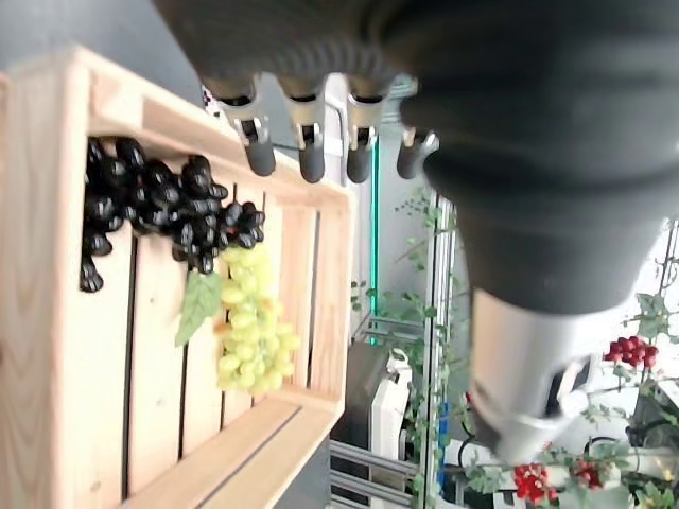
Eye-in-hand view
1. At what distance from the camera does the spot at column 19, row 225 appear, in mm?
About 174 mm.
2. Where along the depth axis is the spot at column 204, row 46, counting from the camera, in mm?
About 77 mm.
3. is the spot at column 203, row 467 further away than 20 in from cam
No.
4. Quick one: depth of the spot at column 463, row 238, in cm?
About 7.2 cm.
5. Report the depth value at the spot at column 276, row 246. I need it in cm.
About 44.0 cm.
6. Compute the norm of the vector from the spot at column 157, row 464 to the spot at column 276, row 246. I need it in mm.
About 262 mm.
